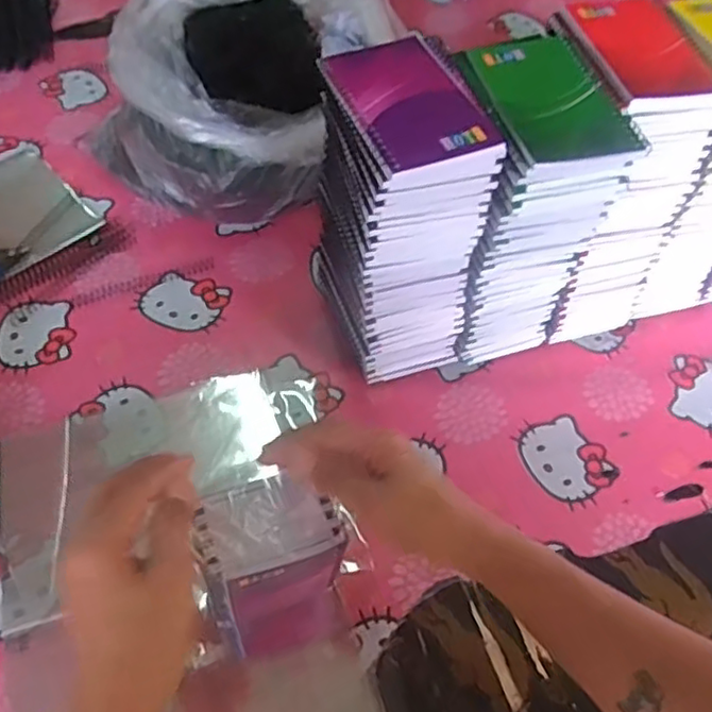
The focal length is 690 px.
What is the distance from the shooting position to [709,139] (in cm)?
53.2

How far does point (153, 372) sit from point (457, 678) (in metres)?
0.384

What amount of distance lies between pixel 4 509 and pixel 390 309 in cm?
36.3

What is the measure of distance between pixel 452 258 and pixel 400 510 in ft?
0.704

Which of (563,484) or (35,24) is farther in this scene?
(35,24)

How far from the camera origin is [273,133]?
2.194 ft

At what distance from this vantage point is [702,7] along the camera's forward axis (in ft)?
1.850

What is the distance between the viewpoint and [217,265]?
29.44 inches

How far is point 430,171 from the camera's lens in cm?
45.2

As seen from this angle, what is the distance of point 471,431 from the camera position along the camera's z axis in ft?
2.124

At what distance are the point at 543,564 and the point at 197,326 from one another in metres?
0.432

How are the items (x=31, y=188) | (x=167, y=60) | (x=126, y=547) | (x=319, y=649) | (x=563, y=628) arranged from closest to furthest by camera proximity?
(x=126, y=547) → (x=563, y=628) → (x=319, y=649) → (x=167, y=60) → (x=31, y=188)

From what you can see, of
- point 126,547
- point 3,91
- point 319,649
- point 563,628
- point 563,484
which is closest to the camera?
point 126,547

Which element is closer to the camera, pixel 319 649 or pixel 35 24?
pixel 319 649

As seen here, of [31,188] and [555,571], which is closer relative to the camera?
[555,571]

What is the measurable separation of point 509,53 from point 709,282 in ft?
1.191

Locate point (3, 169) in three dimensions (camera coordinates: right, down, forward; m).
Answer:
(-0.423, -0.224, 0.832)

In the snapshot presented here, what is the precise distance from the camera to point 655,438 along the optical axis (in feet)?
2.151

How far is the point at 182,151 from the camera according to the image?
70.4 cm

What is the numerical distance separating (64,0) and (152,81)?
1.581ft

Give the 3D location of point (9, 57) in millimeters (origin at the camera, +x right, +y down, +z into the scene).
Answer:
(-464, -399, 927)

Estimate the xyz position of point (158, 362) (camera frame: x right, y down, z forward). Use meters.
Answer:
(-0.192, 0.007, 0.676)

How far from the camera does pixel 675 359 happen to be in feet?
2.314
